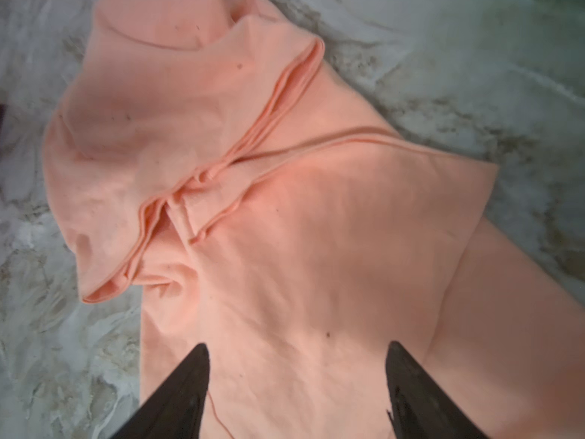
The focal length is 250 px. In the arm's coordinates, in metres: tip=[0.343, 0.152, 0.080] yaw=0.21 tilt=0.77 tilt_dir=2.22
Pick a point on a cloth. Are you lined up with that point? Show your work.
Cloth: at (304, 238)
Where the gripper would land, going straight down: (329, 328)
Offset right in the image ≈ -0.015 m
Offset up in the image ≈ 0.048 m
Image right, in the arm's axes = (cos(yaw), sin(yaw)) = (cos(0.21), sin(0.21)) = (0.978, 0.208)
Image up, in the arm's axes = (-sin(yaw), cos(yaw)) = (-0.208, 0.978)
Move = offset right × image right + offset up × image up = -0.015 × (0.978, 0.208) + 0.048 × (-0.208, 0.978) = (-0.025, 0.044) m
Goal = tip + move = (0.343, 0.152) + (-0.025, 0.044) = (0.318, 0.196) m
Distance to move = √((-0.025)² + 0.044²) = 0.051 m
Lined up (within 0.02 m)? 0.051 ≥ 0.02, so no
